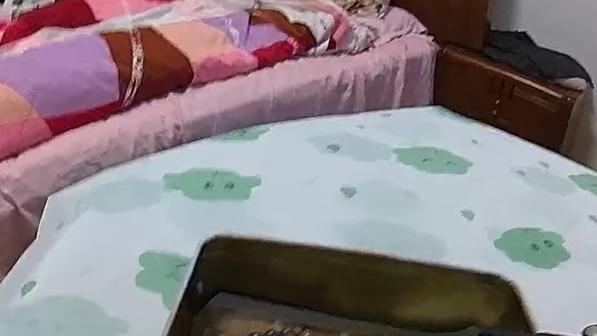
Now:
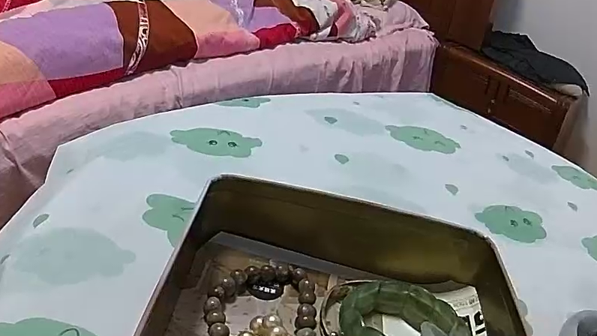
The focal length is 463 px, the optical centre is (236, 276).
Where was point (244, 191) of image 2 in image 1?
[241, 250]
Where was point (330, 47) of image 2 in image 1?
[329, 61]
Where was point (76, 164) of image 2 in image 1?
[66, 218]
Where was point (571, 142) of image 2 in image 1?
[579, 137]
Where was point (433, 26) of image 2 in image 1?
[432, 30]
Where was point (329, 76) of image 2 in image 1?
[331, 91]
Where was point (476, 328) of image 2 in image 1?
out of view
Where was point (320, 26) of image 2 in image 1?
[318, 40]
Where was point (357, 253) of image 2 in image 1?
[370, 306]
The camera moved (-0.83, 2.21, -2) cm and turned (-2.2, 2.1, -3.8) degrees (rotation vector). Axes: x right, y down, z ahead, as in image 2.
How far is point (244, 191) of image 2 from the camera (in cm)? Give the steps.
Match in image 1: (241, 250)
Lens distortion: small
With the camera's turn undone = (241, 250) rotated by (2.2, -2.1, 3.8) degrees = (226, 232)
Parallax in y = 232 - 191 = 41 px
Pixels from centre = 232 - 276 = -44 px
Depth = (focal length × move down - pixels from centre × move ahead) / parallax = (463 × 2.21 - (-44) × (-2)) / 41 = (1023.23 - 88) / 41 = 935.23 / 41 = 22.8 cm
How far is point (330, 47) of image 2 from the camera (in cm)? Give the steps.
Match in image 1: (329, 61)
Lens distortion: too large to triangulate
Estimated depth ≈ 114.2 cm
